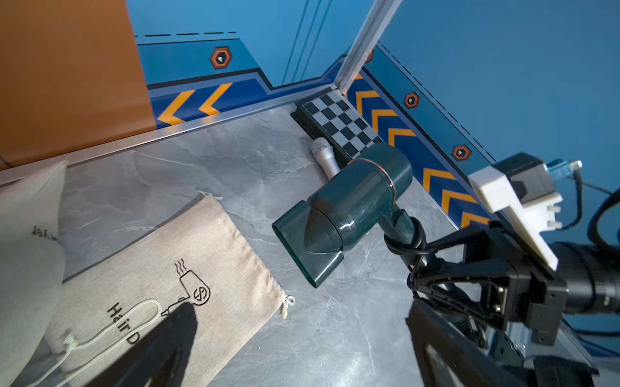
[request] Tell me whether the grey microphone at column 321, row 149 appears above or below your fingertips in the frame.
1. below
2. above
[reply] 2.
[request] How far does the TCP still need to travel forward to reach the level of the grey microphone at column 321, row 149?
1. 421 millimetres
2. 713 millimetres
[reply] 1.
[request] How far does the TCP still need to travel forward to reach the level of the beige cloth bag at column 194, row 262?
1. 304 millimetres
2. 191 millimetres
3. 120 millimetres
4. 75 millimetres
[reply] 2.
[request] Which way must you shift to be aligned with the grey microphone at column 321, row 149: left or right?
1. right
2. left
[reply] 1.
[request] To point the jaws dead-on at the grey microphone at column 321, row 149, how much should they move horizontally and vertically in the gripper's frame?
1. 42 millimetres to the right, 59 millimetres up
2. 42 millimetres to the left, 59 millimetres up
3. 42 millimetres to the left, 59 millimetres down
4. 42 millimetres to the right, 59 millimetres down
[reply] 4.
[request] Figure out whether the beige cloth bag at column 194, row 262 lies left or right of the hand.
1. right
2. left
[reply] 2.
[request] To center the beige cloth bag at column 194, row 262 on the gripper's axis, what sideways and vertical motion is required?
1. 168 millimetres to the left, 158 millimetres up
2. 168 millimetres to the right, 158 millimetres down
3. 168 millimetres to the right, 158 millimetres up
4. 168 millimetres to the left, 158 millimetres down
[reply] 4.
